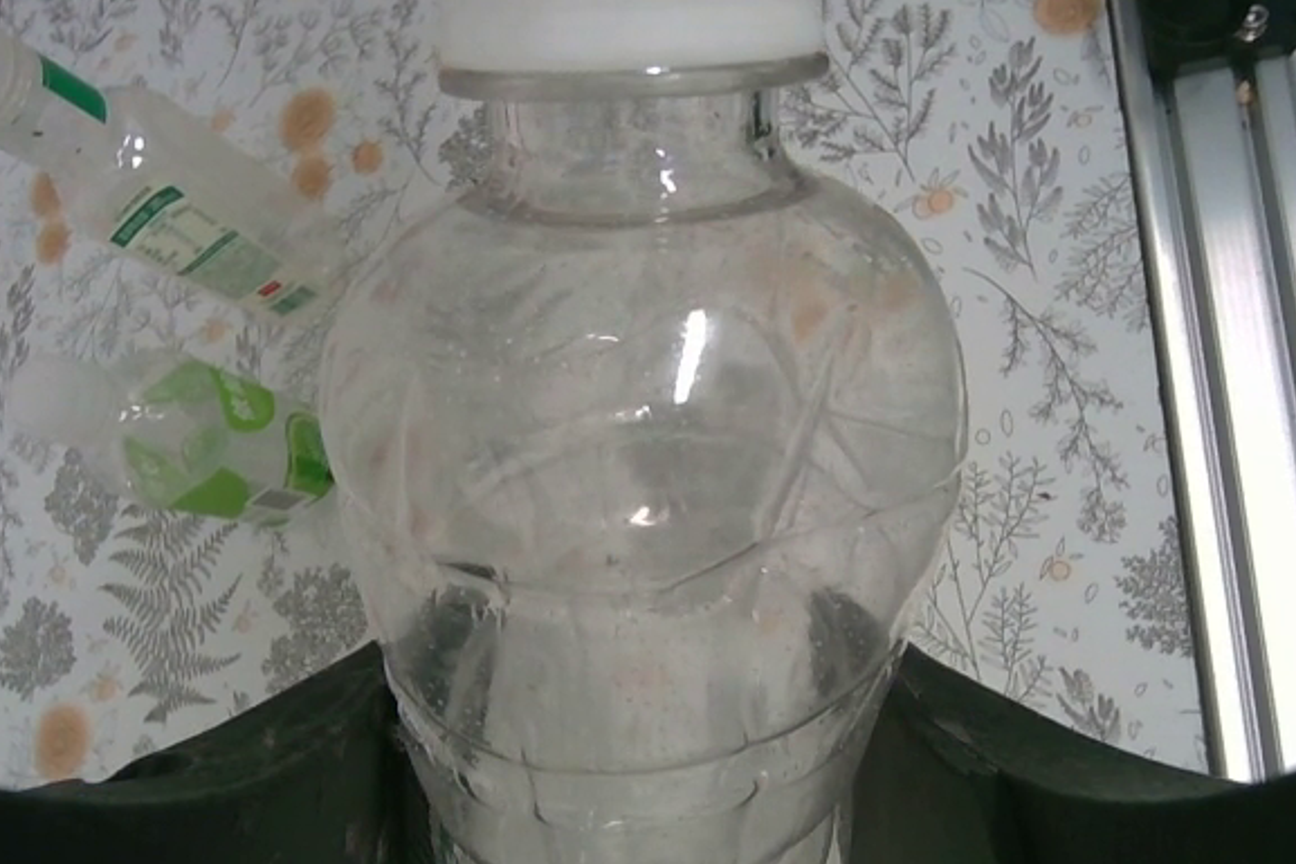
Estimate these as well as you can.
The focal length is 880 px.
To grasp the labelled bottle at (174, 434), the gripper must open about 6.5 centimeters.
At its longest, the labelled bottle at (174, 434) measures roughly 14.2 centimeters.
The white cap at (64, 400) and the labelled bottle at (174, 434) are 4.1 centimeters apart.
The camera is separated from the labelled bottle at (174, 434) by 36.0 centimeters.
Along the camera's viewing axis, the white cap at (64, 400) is 33.0 centimeters out.
